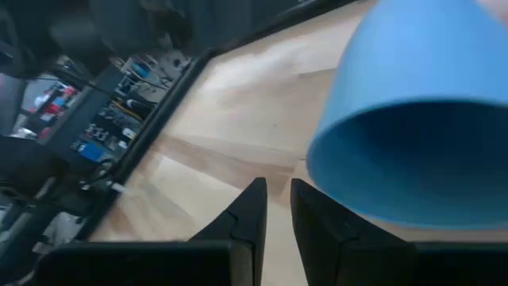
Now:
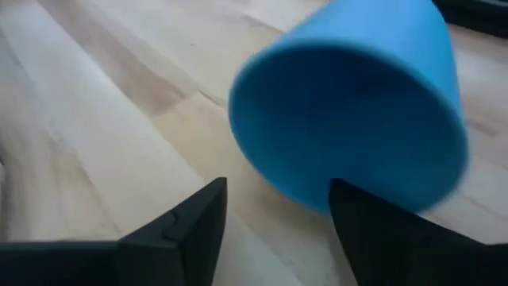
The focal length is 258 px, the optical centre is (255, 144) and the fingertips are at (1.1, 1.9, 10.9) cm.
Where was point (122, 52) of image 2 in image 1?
[229, 160]
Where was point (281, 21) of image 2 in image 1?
[330, 60]
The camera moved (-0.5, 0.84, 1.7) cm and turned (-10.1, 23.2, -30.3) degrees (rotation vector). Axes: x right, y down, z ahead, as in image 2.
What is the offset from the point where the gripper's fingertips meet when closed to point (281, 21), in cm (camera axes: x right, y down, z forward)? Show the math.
Same point in image 1: (330, 60)
Lens distortion: small
Corrected for the turn = (330, 60) rotated by (10.1, -23.2, 30.3) degrees = (273, 39)
Parallax in y = 39 - 21 = 18 px
Pixels from centre = 39 - 144 = -105 px
Depth = (focal length * move down - pixels from centre * move ahead) / parallax = (258 * 0.84 - (-105) * 1.7) / 18 = (216.72 - (-178.5)) / 18 = 395.22 / 18 = 22.0 cm
Right of the camera = (x - centre x) * depth / focal length = (281 - 255) * 22.0 / 258 = 2.2 cm
Down from the camera = (y - centre y) * depth / focal length = (21 - 144) * 22.0 / 258 = -10.5 cm
Offset = (right, down, depth) - fingertips = (2.2, -10.5, 22.0) - (1.1, 1.9, 10.9) = (1.1, -12.4, 11.1) cm
Would closing now pinch that exact spot? no
